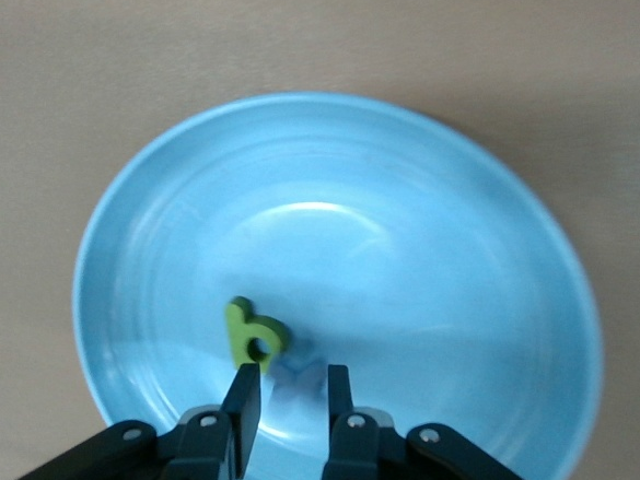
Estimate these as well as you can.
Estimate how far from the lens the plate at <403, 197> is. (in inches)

approx. 6.1 in

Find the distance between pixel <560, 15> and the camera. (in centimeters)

approx. 13.7 cm

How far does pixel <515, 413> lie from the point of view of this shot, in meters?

approx. 0.164 m

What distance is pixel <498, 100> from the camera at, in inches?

approx. 5.8 in

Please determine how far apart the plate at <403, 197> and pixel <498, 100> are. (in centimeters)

approx. 4.6 cm

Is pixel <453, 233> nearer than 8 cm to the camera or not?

no

